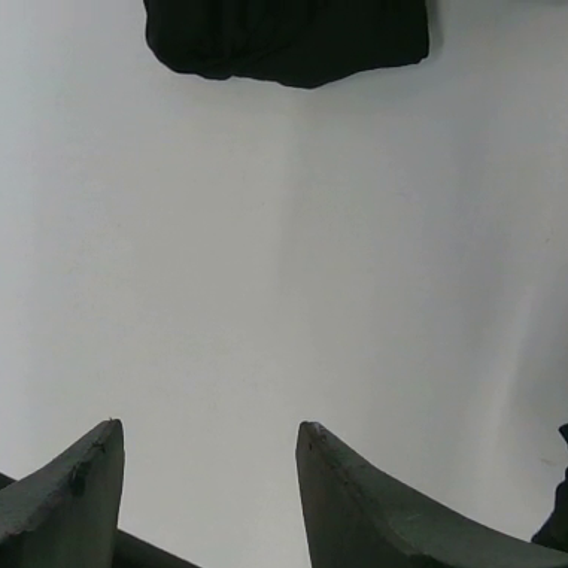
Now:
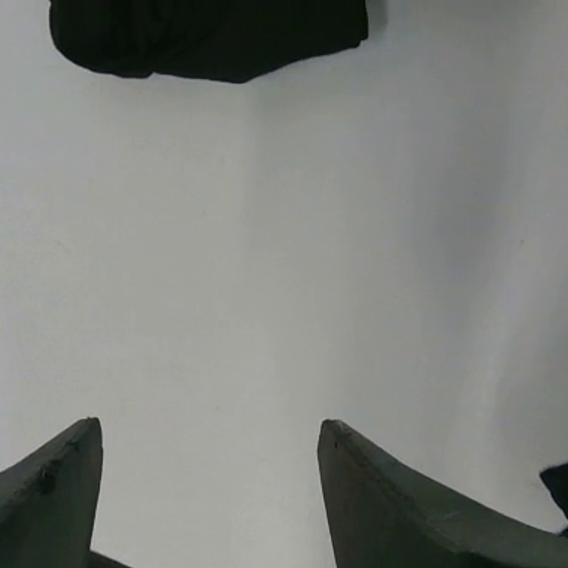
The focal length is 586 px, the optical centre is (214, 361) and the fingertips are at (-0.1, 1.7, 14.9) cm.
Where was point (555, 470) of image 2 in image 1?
out of view
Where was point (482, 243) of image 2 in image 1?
[509, 242]
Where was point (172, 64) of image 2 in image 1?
[250, 69]
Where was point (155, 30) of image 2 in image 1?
[240, 38]
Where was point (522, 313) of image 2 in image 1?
[543, 301]
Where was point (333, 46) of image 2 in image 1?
[397, 59]
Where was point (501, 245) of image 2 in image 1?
[527, 243]
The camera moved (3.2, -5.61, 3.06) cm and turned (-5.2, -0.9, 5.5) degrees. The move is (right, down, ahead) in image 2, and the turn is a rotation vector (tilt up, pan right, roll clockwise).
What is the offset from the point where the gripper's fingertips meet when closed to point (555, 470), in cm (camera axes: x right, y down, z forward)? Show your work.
Match in image 1: out of view, so can't triangulate
Estimated depth ≈ 23.9 cm
Right of the camera ≈ 14.1 cm
Down from the camera ≈ 4.5 cm
From the fingertips = (right, down, depth) - fingertips = (14.1, 4.5, 23.9) - (-0.1, 1.7, 14.9) = (14.2, 2.8, 9.0) cm
Is that point where the fingertips would close? no
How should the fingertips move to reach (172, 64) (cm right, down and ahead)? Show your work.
Match in image 1: (250, 69)
Lens distortion: small
With the camera's turn undone = (250, 69) rotated by (5.2, 0.9, -5.5) degrees = (229, -4)
Parallax in y = -4 - 64 = -68 px
Pixels from centre = -4 - 361 = -365 px
Depth = (focal length * move down - pixels from centre * move ahead) / parallax = (586 * (-5.61) - (-365) * 3.06) / (-68) = (-3287.46 - (-1116.9)) / (-68) = -2170.56 / (-68) = 31.9 cm
Right of the camera = (x - centre x) * depth / focal length = (172 - 214) * 31.9 / 586 = -2.3 cm
Down from the camera = (y - centre y) * depth / focal length = (64 - 361) * 31.9 / 586 = -16.2 cm
From the fingertips = (right, down, depth) - fingertips = (-2.3, -16.2, 31.9) - (-0.1, 1.7, 14.9) = (-2.2, -17.9, 17.0) cm
Is that point where the fingertips would close? no
